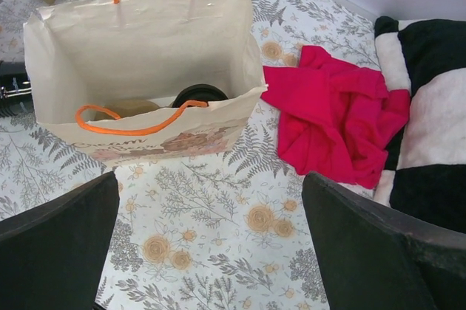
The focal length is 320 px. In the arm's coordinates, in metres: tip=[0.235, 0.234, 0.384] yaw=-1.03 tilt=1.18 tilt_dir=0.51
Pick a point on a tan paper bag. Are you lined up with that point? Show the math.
Tan paper bag: pixel (166, 41)
Going straight down, the gripper lands at: (195, 221)
Error right in the picture ≈ -0.041 m
Error up in the picture ≈ 0.205 m
Picture right, in the arm's axes = (cos(yaw), sin(yaw)) = (cos(-1.03), sin(-1.03)) = (0.515, -0.857)
Picture up, in the arm's axes = (-sin(yaw), cos(yaw)) = (0.857, 0.515)
Move = error right × picture right + error up × picture up = -0.041 × (0.515, -0.857) + 0.205 × (0.857, 0.515) = (0.155, 0.141) m
New position = tip + move = (0.235, 0.234) + (0.155, 0.141) = (0.390, 0.375) m
Distance to move = √(0.155² + 0.141²) = 0.210 m
Lined up (within 0.02 m)? 0.210 ≥ 0.02, so no
